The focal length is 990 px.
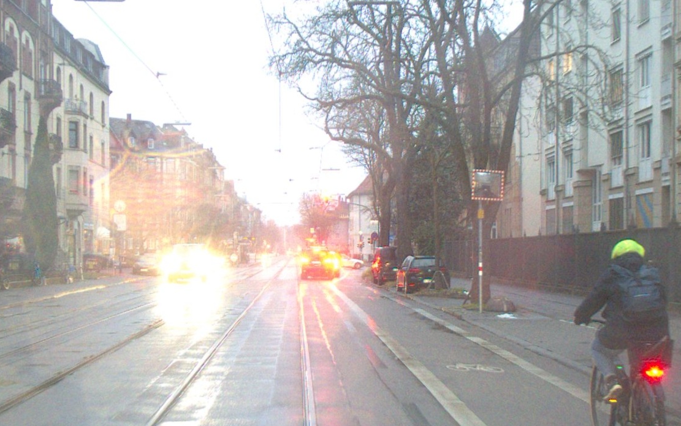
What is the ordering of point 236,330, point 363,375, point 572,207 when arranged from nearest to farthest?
point 363,375 < point 236,330 < point 572,207

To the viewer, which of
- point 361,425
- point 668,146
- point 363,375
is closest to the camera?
point 361,425

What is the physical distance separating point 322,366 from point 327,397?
262 centimetres

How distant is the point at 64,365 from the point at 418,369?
4.83 meters

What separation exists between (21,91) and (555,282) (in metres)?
37.7

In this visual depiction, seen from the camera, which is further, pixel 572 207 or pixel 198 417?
pixel 572 207

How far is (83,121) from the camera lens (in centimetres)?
7323

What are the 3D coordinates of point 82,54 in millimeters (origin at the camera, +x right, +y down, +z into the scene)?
(-20664, -12041, 79366)

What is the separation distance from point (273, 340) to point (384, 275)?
31.8m

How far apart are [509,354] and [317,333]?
154 inches

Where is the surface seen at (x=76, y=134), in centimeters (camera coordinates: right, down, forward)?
(-2029, -572, 7584)

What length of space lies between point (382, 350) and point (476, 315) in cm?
896

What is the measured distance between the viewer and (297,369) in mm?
12611

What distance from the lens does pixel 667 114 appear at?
135ft

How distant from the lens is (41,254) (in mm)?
42185

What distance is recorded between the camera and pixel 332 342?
16.8 m

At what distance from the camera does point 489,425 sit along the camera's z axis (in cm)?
892

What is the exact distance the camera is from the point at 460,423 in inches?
355

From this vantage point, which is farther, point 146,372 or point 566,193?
point 566,193

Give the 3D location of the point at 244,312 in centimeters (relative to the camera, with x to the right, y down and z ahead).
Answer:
(-243, 238, 2481)

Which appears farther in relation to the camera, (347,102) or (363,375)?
(347,102)

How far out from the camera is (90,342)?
1608 cm

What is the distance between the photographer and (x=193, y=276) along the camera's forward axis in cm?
5119
